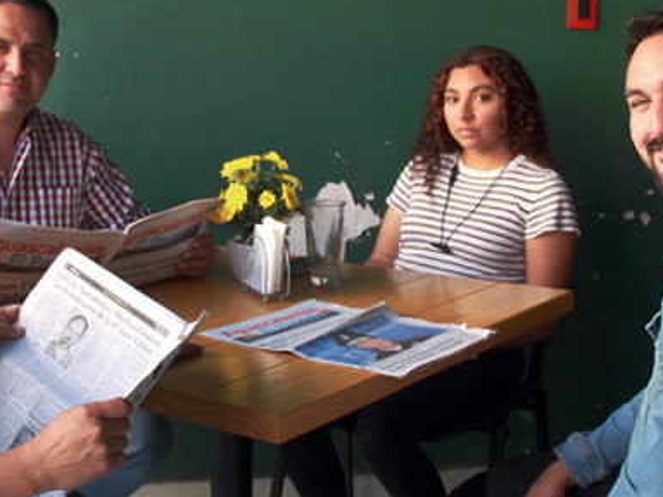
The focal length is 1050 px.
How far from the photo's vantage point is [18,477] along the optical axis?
113cm

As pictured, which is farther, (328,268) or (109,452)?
(328,268)

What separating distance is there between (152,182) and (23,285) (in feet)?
3.75

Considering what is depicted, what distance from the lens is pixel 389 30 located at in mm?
3060

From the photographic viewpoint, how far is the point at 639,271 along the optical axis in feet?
10.8

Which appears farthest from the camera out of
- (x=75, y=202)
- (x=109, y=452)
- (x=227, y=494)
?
(x=75, y=202)

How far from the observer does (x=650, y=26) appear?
1499mm

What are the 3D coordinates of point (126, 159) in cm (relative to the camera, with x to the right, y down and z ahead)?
(-58, -25, 293)

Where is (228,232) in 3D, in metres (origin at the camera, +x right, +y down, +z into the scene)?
(-0.30, -0.05, 3.06)

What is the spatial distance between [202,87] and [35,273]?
1227mm

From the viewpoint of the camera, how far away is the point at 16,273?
1817 millimetres

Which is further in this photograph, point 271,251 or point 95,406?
point 271,251

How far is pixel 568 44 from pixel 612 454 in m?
1.74

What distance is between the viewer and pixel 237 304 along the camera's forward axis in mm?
2039

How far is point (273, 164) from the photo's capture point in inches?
121

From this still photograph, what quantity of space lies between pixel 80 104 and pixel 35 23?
476 mm

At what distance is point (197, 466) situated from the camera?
3120mm

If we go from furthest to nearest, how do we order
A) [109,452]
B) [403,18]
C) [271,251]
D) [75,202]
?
[403,18]
[75,202]
[271,251]
[109,452]

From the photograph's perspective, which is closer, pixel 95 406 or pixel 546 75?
pixel 95 406

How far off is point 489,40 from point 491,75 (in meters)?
0.37

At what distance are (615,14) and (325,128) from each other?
3.06ft

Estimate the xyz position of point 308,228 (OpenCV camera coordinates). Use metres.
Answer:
(-0.05, -0.04, 2.16)

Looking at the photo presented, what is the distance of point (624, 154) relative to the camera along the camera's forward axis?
127 inches
